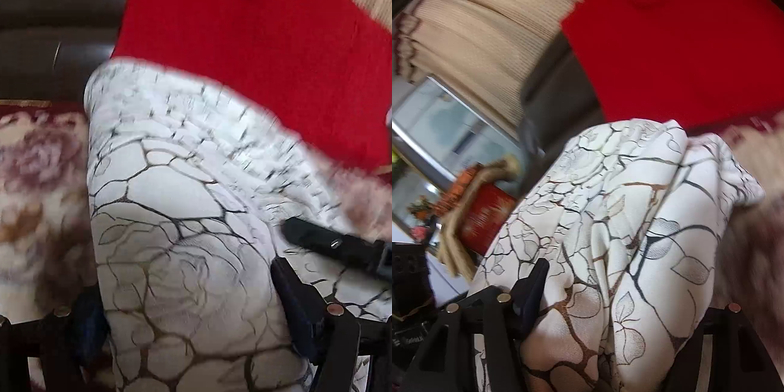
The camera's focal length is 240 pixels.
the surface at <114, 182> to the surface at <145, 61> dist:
38.1 centimetres.
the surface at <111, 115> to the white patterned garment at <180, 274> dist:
13.9 centimetres.
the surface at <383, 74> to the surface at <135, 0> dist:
79.4 centimetres.
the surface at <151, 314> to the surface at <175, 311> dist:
0.9 centimetres.
